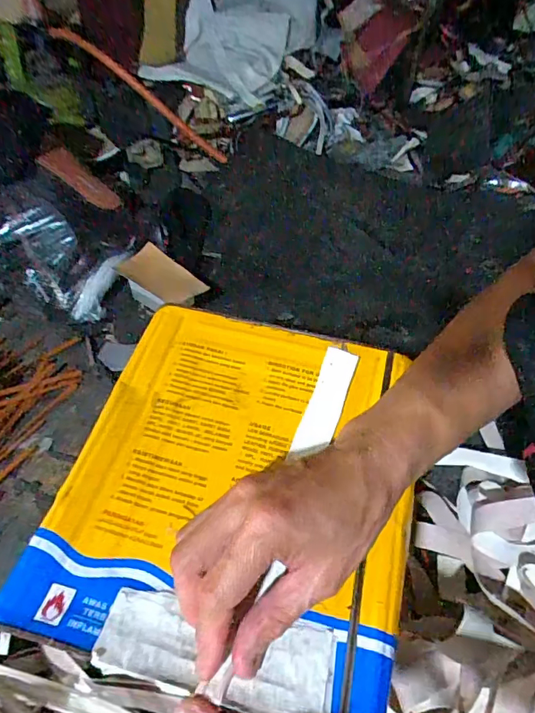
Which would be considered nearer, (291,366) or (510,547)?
(291,366)

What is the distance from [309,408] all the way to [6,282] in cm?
65.5

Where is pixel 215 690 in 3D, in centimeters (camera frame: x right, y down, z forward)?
(-2.7, 17.2, 23.5)

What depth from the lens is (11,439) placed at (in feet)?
2.05

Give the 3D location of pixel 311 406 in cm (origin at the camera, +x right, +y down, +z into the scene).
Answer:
(3.4, 3.9, 35.0)

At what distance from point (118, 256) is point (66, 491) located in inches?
22.95

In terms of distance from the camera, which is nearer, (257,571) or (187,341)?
(257,571)

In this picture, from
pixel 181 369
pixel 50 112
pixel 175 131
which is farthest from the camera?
pixel 175 131

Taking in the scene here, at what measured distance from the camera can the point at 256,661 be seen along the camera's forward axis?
0.782 ft

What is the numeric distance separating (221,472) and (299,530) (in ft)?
0.34

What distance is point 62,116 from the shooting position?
928 millimetres

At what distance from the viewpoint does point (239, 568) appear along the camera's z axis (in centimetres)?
22.5

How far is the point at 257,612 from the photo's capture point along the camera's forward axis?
0.789 ft

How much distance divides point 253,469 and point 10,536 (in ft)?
1.25

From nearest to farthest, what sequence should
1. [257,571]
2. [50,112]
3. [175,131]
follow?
1. [257,571]
2. [50,112]
3. [175,131]

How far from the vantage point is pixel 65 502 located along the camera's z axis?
295 millimetres

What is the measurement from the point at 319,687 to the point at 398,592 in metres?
0.07

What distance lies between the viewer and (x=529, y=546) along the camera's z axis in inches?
18.41

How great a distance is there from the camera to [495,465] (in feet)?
1.70

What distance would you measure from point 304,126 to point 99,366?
75.3cm

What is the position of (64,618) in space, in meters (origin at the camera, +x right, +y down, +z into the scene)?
(-0.115, 0.148, 0.258)

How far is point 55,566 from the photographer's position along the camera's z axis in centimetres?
27.6

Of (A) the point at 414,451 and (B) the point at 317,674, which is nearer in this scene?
(B) the point at 317,674
